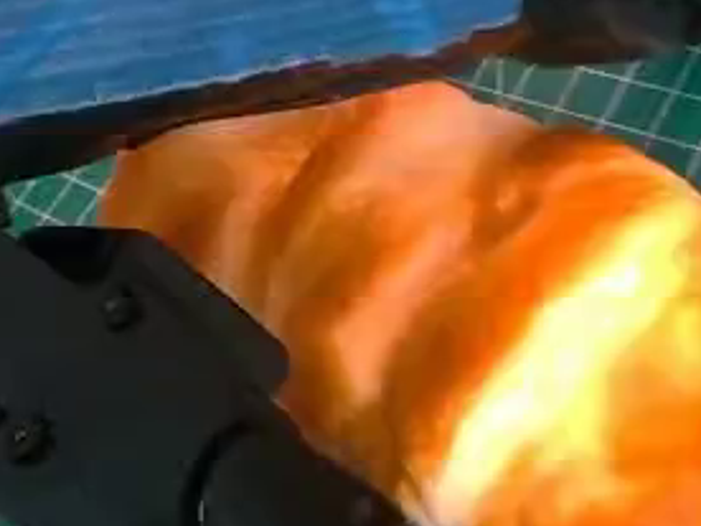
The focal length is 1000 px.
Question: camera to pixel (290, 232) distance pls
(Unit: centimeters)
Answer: 13.5 centimeters.

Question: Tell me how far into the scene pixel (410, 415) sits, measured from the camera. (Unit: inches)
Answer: 4.6 inches.

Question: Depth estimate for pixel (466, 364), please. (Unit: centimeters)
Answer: 11.4 centimeters.

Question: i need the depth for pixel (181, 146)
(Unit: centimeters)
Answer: 15.2 centimeters.

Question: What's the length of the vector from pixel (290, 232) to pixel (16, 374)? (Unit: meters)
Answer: 0.058 meters.

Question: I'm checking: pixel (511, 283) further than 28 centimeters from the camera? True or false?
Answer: False.

